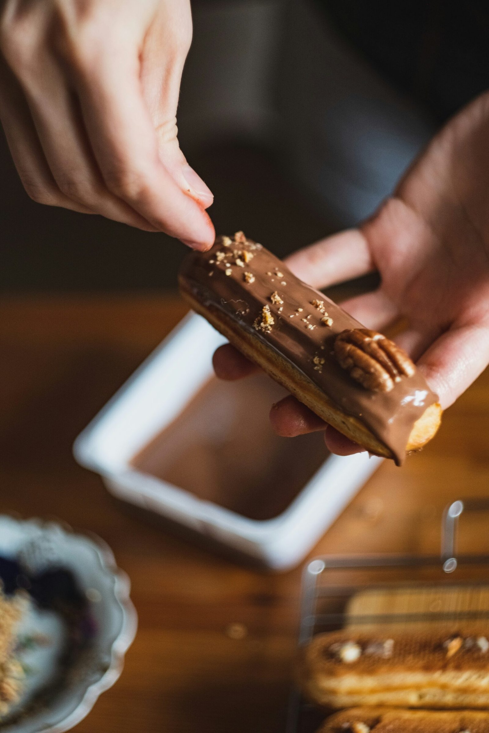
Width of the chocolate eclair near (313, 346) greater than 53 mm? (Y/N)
N

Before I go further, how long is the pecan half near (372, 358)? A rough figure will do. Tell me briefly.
Around 31 mm, longest side.

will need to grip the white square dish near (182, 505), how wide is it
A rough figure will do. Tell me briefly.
Approximately 117 mm.

